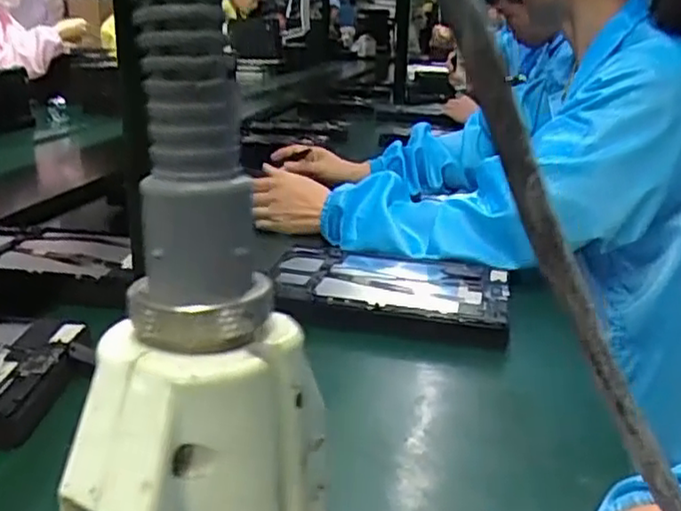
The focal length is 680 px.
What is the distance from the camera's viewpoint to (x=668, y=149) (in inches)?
27.97

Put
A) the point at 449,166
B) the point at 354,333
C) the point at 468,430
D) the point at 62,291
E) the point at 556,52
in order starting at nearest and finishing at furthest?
1. the point at 468,430
2. the point at 354,333
3. the point at 62,291
4. the point at 449,166
5. the point at 556,52

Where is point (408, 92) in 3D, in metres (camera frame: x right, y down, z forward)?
(0.226, -0.542, 2.260)

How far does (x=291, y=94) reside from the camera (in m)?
2.278

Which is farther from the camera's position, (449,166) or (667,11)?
(449,166)

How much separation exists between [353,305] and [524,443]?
20.9 centimetres

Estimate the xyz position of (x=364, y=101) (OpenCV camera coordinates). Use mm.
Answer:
(73, -479, 2112)

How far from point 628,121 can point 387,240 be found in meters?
0.280

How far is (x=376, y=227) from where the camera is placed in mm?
792

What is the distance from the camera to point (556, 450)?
18.04 inches

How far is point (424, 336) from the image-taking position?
1.963 ft

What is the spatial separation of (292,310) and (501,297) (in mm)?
199

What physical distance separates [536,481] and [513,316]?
0.646 feet

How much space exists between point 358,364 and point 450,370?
7.6 centimetres

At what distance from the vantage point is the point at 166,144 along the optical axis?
9.4 cm

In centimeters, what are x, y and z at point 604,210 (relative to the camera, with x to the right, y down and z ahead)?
(27.5, -4.7, 70.8)

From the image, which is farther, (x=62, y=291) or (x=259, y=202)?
(x=259, y=202)

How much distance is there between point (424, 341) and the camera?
59.6 cm

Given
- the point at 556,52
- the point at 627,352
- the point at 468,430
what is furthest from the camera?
the point at 556,52

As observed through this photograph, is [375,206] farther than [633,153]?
Yes

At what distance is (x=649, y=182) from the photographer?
2.335 feet

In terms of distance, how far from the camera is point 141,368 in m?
0.091

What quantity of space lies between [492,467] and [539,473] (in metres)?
0.030
